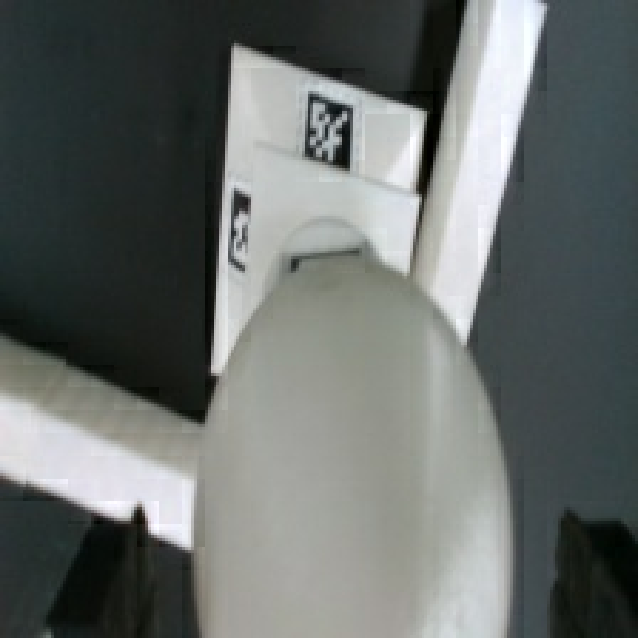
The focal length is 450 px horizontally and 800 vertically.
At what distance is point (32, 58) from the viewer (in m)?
0.189

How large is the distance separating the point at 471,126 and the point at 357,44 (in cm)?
5.4

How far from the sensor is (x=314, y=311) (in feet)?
0.246

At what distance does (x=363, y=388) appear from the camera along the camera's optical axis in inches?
2.80

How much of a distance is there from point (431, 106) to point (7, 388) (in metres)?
0.193

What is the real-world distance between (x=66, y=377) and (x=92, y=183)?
5.1 centimetres

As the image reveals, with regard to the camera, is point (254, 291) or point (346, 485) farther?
point (254, 291)

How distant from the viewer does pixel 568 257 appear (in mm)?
224

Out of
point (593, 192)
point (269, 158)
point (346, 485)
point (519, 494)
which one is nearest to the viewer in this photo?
point (346, 485)

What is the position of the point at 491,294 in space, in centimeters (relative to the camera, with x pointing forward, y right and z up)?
(22.4, 8.3, 0.5)

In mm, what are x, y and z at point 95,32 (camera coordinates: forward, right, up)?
(189, -96, 66)

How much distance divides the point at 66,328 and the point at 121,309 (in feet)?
0.083

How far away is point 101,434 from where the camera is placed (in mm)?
190

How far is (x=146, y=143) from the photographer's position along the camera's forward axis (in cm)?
19.9

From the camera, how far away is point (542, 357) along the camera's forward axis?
0.233 m

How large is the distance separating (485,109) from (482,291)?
62 mm

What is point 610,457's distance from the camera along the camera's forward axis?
246mm

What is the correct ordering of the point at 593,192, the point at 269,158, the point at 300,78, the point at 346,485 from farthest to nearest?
the point at 593,192, the point at 300,78, the point at 269,158, the point at 346,485

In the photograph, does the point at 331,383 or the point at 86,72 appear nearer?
the point at 331,383

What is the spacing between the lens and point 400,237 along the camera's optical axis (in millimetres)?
145

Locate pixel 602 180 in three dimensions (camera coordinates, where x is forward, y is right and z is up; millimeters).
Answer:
(219, 135, 36)
